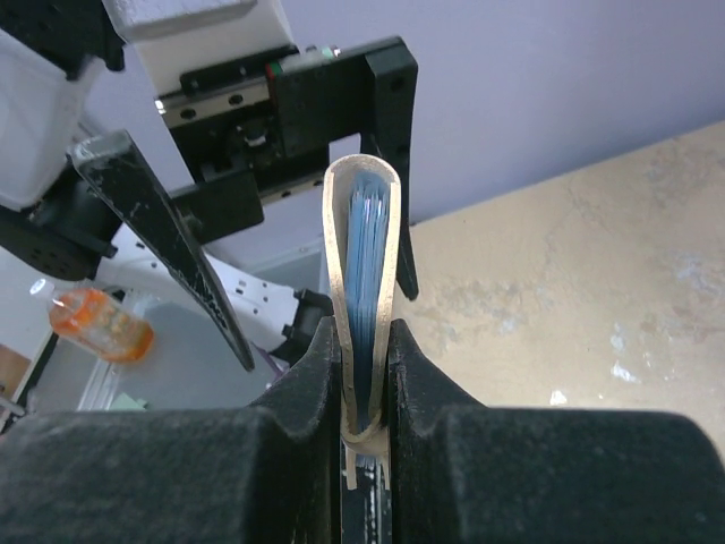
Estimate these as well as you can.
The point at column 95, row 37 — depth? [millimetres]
about 219 millimetres
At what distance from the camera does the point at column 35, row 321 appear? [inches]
about 102.4 inches
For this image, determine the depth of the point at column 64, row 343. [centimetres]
about 261.0 centimetres
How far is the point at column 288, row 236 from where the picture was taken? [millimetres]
about 813 millimetres
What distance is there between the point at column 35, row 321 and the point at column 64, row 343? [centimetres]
about 21.2 centimetres
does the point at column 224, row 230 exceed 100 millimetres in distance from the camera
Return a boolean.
true
